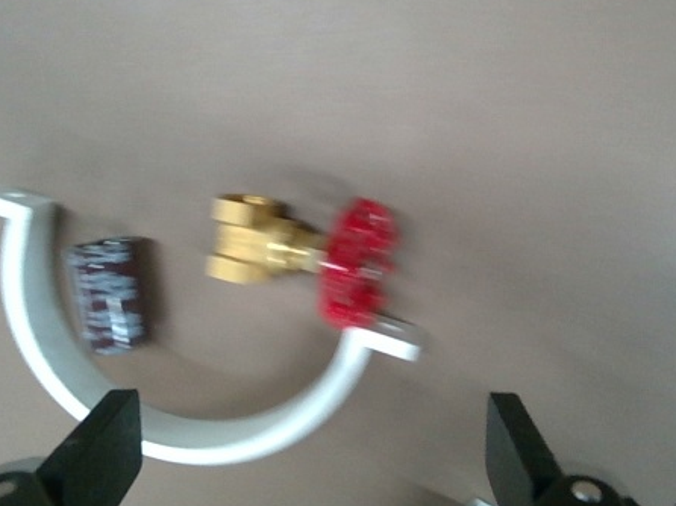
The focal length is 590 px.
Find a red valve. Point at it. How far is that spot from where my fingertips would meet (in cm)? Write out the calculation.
Where the fingertips would meet: pixel (313, 423), depth ≈ 16.4 cm
Red valve: pixel (356, 264), depth ≈ 21.6 cm
Forward = object depth − fingertip depth = 21.6 − 16.4 = 5.2 cm
Right of the fingertips ≈ 1.3 cm
Down from the fingertips ≈ -3.9 cm
Straight-line distance = √(forward² + right² + down²) = √(5.2² + 1.3² + (-3.9)²) = 6.6 cm
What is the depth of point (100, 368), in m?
0.281
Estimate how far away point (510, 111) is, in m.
0.241
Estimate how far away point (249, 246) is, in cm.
23.9
